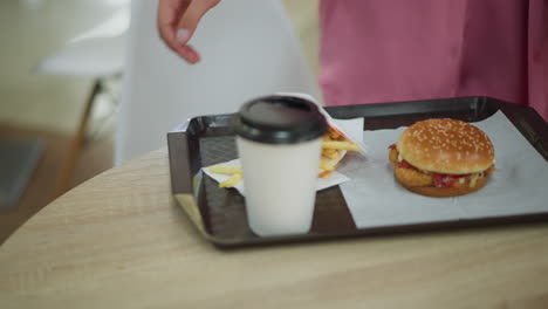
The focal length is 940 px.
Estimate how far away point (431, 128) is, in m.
1.077
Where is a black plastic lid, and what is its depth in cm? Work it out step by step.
Location: (280, 121)
Edges: (235, 119), (326, 122)
Apparent span = √((326 − 235)² + (122 − 119)²) = 91 px
Actual span ≈ 8.5 cm
Distance = focal length × actual span / apparent span = 940 × 8.5 / 91 = 87.8 cm
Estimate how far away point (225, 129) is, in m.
1.166
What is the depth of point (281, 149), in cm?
88.9
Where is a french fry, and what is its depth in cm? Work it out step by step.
Location: (340, 145)
Edges: (322, 144), (357, 146)
Apparent span = √((357 − 322)² + (146 − 144)²) = 35 px
Actual span ≈ 4.0 cm
Distance = focal length × actual span / apparent span = 940 × 4.0 / 35 = 107.4 cm
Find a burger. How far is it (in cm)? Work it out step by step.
Location: (443, 158)
Edges: (389, 157), (494, 158)
Apparent span = √((494 − 389)² + (158 − 157)²) = 105 px
Actual span ≈ 11.7 cm
Distance = focal length × actual span / apparent span = 940 × 11.7 / 105 = 104.7 cm
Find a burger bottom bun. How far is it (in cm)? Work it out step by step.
Location: (444, 190)
Edges: (398, 182), (481, 187)
Apparent span = √((481 − 398)² + (187 − 182)²) = 83 px
Actual span ≈ 9.1 cm
Distance = focal length × actual span / apparent span = 940 × 9.1 / 83 = 103.1 cm
